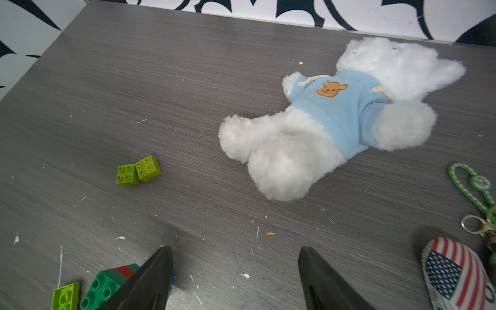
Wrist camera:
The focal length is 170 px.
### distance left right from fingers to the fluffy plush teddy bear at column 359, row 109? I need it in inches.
Approximately 5.7 inches to the right.

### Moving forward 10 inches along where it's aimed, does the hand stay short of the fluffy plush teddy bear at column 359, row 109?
No

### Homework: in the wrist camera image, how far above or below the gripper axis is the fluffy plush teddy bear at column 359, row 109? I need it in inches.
Jog 1.6 inches up.

